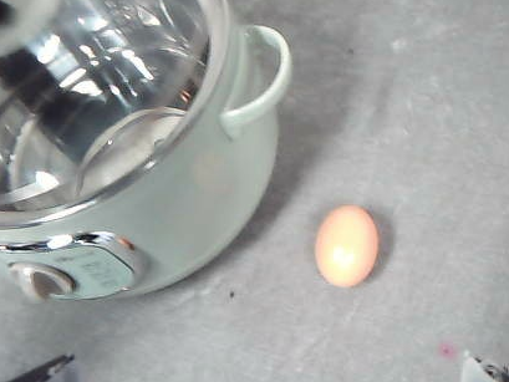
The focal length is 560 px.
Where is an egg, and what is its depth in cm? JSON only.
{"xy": [346, 239], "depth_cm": 37.4}
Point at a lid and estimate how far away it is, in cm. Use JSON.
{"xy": [9, 123], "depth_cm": 43.7}
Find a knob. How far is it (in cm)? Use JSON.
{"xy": [40, 281], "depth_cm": 35.1}
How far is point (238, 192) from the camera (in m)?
0.38
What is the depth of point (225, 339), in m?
0.41
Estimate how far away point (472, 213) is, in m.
0.40
